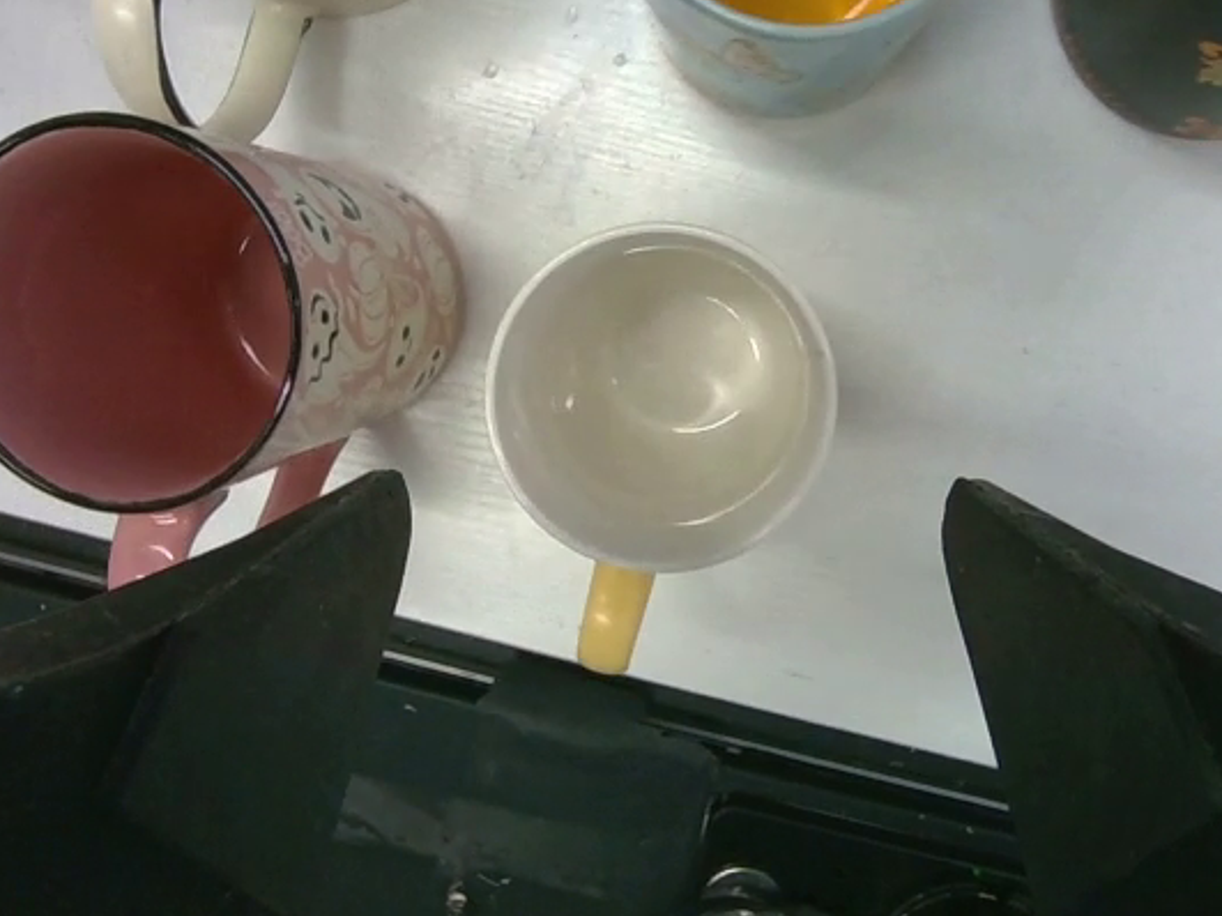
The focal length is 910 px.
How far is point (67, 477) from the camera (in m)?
0.200
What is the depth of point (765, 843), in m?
0.311
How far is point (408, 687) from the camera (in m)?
0.330
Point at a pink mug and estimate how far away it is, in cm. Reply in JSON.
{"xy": [194, 307], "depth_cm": 27.1}
